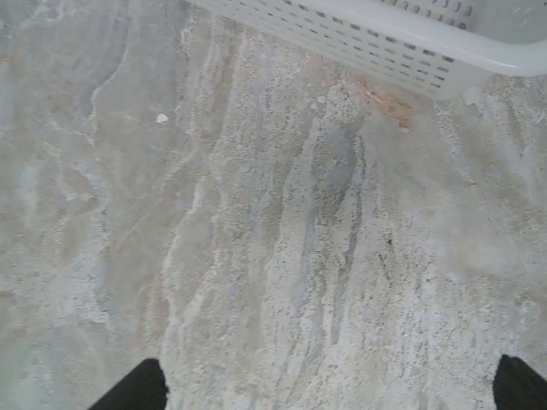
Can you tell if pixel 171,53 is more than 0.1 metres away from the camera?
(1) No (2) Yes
2
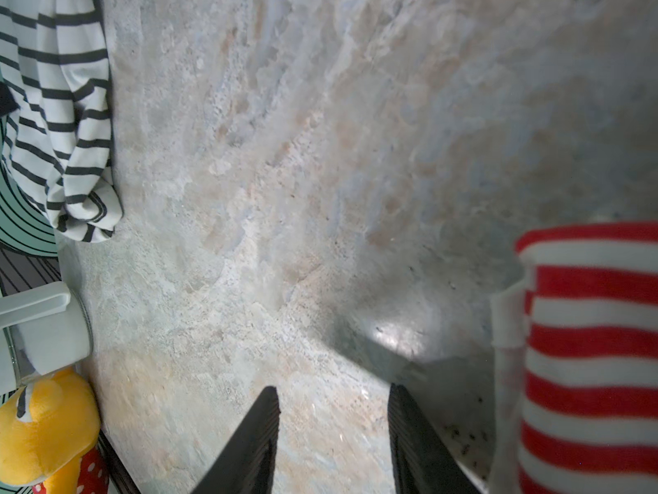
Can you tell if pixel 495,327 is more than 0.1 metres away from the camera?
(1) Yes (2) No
2
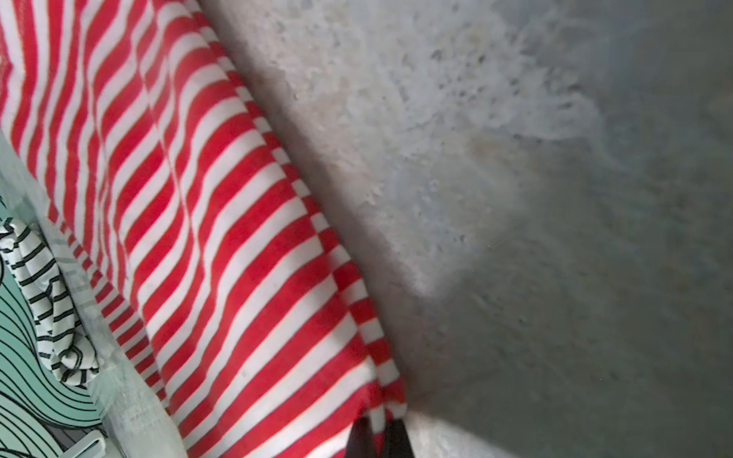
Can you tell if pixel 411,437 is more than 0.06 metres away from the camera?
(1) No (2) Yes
2
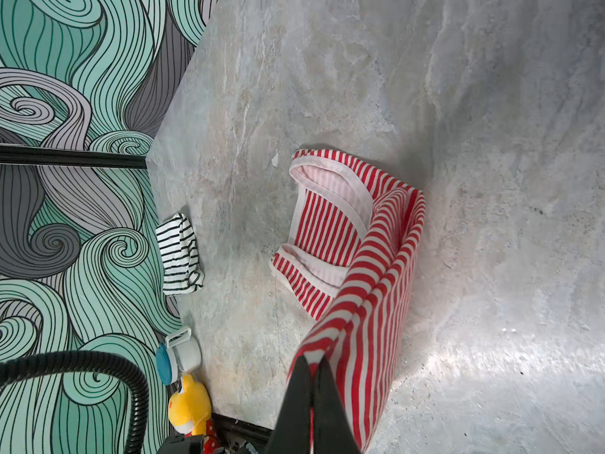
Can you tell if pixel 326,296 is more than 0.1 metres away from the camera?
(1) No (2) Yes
2
